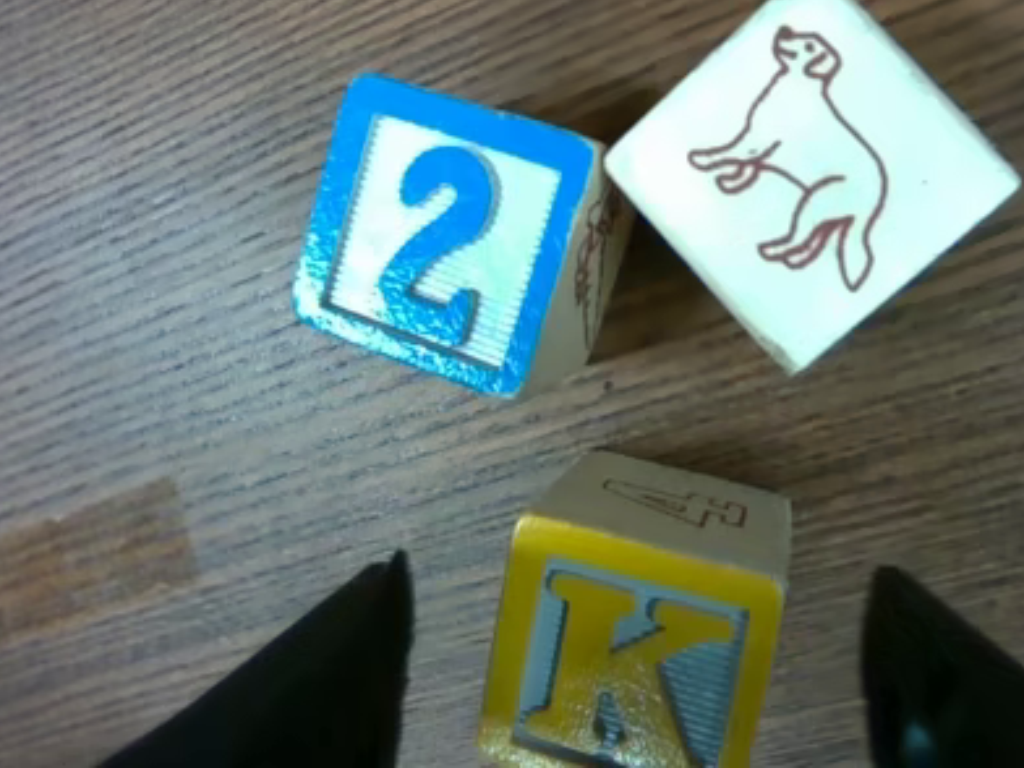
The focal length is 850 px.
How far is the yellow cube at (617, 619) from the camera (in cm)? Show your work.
Actual size ≈ 2.9 cm
Edge pixels: (501, 599), (774, 647)
Size in pixels = sqrt((774 - 501)^2 + (647 - 599)^2) = 277 px
Depth = focal length * actual size / size in pixels = 850 * 2.9 / 277 = 8.9 cm
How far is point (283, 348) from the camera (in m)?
0.129
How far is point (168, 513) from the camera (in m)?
0.135
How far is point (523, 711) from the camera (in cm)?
9.2
